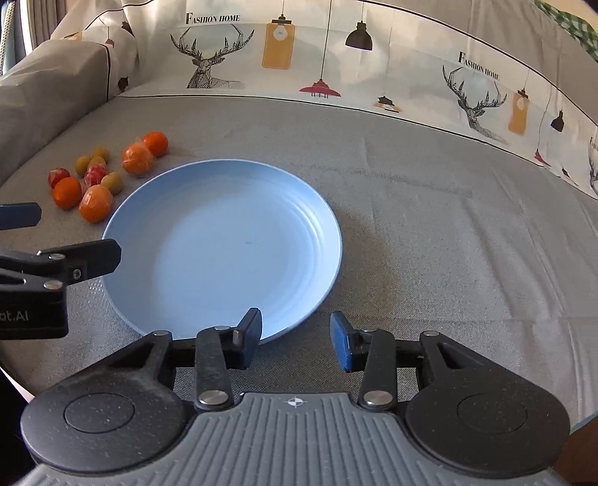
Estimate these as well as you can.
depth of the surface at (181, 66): 49 centimetres
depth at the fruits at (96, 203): 22 centimetres
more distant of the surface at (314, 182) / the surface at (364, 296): the surface at (314, 182)
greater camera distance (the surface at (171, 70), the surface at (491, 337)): the surface at (171, 70)
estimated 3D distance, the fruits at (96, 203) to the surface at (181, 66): 45 centimetres
